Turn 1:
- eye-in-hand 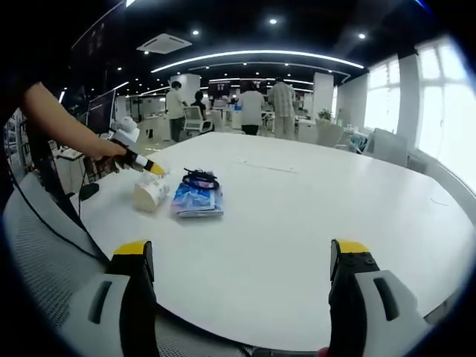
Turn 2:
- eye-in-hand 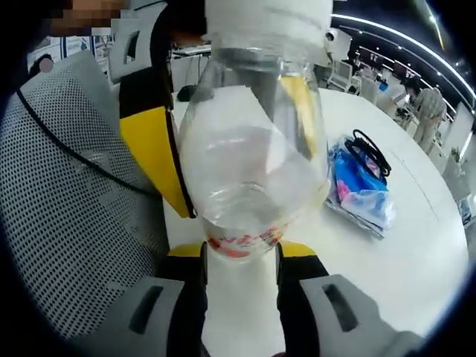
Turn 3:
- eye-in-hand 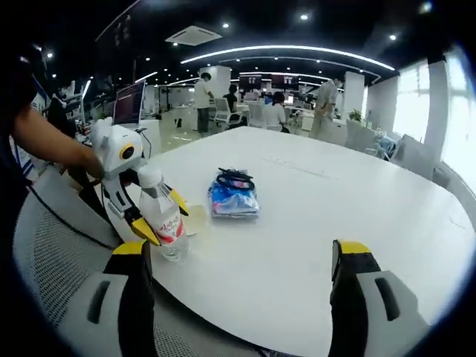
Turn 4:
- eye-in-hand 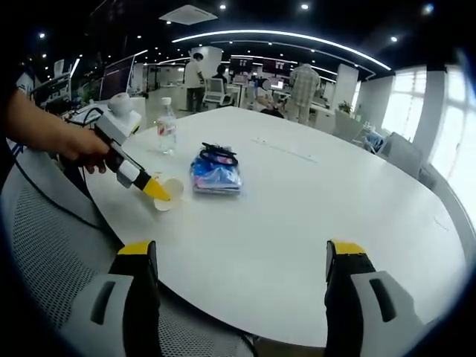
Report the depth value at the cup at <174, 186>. Approx. 26.9 centimetres
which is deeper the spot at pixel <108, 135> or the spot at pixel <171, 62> The spot at pixel <171, 62>
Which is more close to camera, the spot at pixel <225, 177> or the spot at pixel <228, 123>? The spot at pixel <225, 177>
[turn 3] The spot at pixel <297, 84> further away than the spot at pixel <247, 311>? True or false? True
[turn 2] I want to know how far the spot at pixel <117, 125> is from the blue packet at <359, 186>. Approx. 33.5 centimetres
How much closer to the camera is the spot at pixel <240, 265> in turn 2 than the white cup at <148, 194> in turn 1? 19.2 centimetres
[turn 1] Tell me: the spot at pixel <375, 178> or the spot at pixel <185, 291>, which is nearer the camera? The spot at pixel <185, 291>
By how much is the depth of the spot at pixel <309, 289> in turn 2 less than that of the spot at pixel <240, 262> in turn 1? 19.0 centimetres
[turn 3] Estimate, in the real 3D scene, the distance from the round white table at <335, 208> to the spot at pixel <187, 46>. Approx. 525.0 centimetres
